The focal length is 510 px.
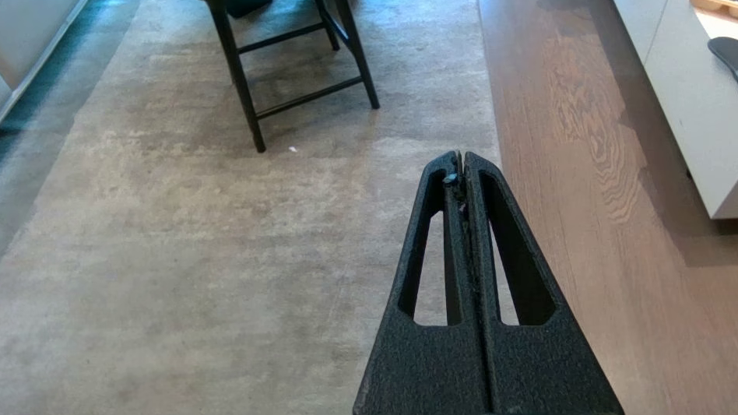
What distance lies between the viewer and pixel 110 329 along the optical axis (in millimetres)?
1337

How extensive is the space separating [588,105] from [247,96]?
108.0 centimetres

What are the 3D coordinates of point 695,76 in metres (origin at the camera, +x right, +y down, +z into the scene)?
(0.828, -0.332, 1.178)

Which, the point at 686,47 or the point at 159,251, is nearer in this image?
the point at 686,47

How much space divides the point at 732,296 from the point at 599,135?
1.946 ft

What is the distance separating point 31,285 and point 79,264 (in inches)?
5.02

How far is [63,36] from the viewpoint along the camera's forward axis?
2144mm

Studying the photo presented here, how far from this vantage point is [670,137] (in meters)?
1.457

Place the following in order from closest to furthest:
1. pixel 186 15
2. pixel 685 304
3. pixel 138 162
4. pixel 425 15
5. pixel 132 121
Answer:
pixel 685 304 → pixel 138 162 → pixel 132 121 → pixel 425 15 → pixel 186 15

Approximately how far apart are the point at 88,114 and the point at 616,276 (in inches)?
71.13

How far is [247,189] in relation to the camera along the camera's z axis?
1545mm

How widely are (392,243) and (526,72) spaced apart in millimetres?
842

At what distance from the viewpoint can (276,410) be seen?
3.786ft

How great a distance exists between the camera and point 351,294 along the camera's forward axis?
129.5cm

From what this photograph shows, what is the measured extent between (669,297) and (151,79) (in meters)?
1.855

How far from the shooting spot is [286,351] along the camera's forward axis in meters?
1.232

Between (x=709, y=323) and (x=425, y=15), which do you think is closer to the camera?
(x=709, y=323)

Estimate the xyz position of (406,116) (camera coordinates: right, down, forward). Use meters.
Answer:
(0.125, -0.301, 1.644)

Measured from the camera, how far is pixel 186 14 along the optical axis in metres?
2.138

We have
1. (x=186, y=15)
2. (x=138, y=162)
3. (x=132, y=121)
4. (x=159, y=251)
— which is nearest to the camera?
(x=159, y=251)

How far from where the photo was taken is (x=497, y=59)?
175.5 cm

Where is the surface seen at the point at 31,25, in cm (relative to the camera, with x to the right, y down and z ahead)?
(-116.2, -63.2, 181.1)

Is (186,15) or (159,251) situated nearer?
(159,251)
